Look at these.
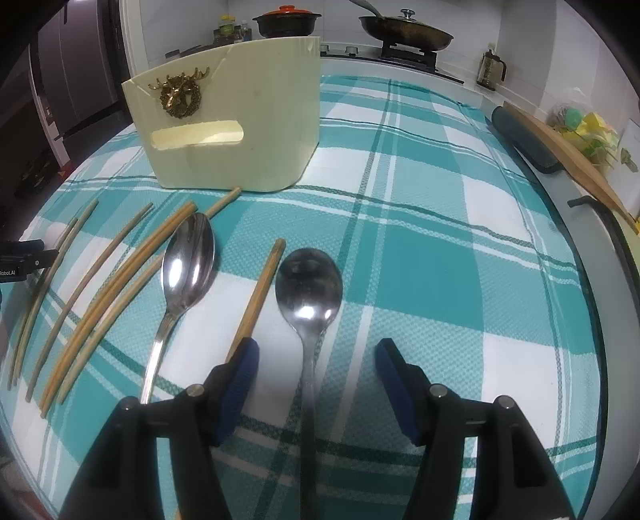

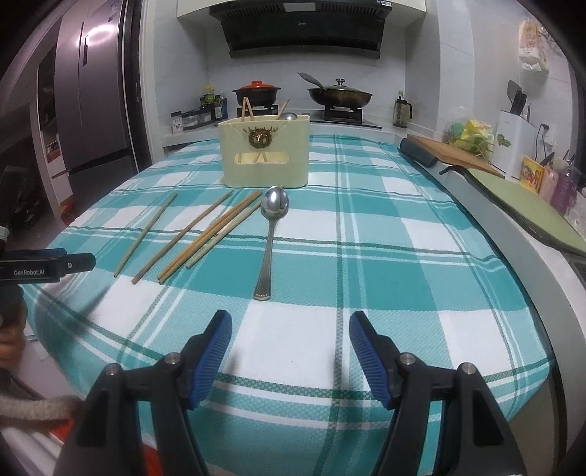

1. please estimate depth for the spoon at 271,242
265 mm.
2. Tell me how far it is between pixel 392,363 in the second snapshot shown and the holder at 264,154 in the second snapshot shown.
363 mm.
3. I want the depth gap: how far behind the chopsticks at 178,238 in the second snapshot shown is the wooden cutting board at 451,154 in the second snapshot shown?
143 mm.
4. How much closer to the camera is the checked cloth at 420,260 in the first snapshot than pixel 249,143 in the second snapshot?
192 mm.
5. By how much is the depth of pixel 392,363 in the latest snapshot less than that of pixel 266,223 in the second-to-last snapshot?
100 mm.
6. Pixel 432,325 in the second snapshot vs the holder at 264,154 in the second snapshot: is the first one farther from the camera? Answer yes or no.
No.
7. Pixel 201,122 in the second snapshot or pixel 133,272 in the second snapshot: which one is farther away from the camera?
Pixel 201,122 in the second snapshot.
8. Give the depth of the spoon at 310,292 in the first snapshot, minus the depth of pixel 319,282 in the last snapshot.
-94 mm.
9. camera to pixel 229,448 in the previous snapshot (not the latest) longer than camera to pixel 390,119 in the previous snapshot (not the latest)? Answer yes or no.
No.
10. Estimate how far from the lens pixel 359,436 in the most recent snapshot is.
101 mm.
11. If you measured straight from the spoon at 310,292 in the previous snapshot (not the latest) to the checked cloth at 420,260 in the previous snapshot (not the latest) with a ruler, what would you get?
82 mm.
